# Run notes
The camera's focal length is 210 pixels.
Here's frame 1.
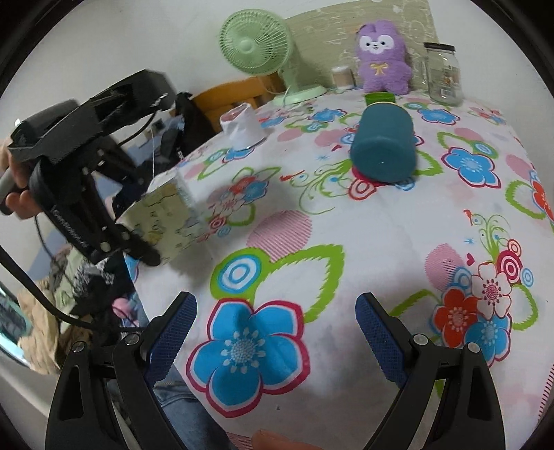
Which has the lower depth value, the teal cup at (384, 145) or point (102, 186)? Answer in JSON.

{"value": "teal cup at (384, 145)"}

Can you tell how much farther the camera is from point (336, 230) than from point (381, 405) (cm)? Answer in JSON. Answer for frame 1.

{"value_cm": 9.3}

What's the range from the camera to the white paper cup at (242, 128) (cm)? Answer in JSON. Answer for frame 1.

{"value_cm": 32.9}

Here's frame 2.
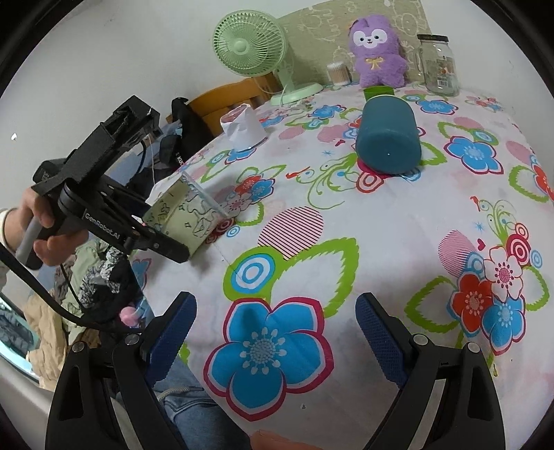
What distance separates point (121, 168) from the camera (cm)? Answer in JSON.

{"value_cm": 107.6}

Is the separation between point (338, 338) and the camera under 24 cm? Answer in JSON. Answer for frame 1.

{"value": true}

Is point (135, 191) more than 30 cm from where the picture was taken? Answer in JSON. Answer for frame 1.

{"value": false}

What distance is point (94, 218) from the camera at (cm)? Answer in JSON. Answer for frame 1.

{"value_cm": 11.2}

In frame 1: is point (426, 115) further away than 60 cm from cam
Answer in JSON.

{"value": false}

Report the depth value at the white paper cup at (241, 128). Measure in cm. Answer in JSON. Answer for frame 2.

{"value_cm": 32.7}

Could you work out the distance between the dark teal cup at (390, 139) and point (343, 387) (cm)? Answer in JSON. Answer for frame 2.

{"value_cm": 18.7}

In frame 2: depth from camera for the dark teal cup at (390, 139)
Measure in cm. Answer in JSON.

{"value_cm": 15.1}

